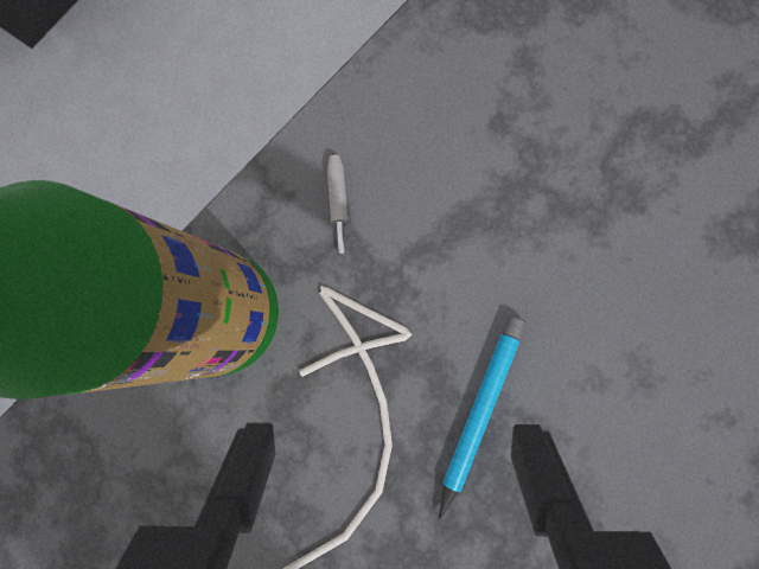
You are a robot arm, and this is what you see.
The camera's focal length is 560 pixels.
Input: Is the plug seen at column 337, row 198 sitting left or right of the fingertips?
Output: Left
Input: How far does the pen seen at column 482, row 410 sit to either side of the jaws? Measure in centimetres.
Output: Right 4.5 centimetres
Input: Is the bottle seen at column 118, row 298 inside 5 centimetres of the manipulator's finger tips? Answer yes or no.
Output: No
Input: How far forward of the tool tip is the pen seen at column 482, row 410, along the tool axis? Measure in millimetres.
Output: 98 millimetres
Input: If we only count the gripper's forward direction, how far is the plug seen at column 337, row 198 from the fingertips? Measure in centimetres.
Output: 15.6 centimetres
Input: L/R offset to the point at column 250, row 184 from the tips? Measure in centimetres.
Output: Left 8.1 centimetres
